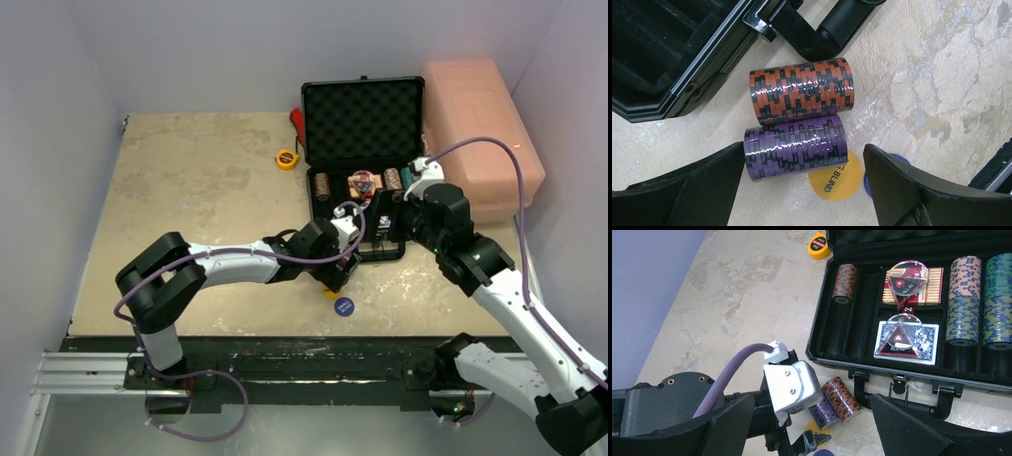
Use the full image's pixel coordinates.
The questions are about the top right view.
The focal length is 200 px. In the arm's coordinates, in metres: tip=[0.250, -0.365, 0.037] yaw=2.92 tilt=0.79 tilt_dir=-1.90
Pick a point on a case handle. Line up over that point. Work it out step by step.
Case handle: pixel (833, 28)
Going straight down, the gripper lands at: (804, 147)
Error right in the image ≈ 0.021 m
Error up in the image ≈ 0.086 m
Image right, in the arm's axes = (cos(yaw), sin(yaw)) = (cos(2.92), sin(2.92)) = (-0.976, 0.220)
Image up, in the arm's axes = (-sin(yaw), cos(yaw)) = (-0.220, -0.976)
Move = error right × image right + error up × image up = 0.021 × (-0.976, 0.220) + 0.086 × (-0.220, -0.976) = (-0.039, -0.079) m
Target = tip + move = (0.250, -0.365) + (-0.039, -0.079) = (0.211, -0.444) m
Length of the move = √((-0.039)² + (-0.079)²) = 0.088 m
Lined up to begin with (within 0.02 m)? 0.088 ≥ 0.02, so no
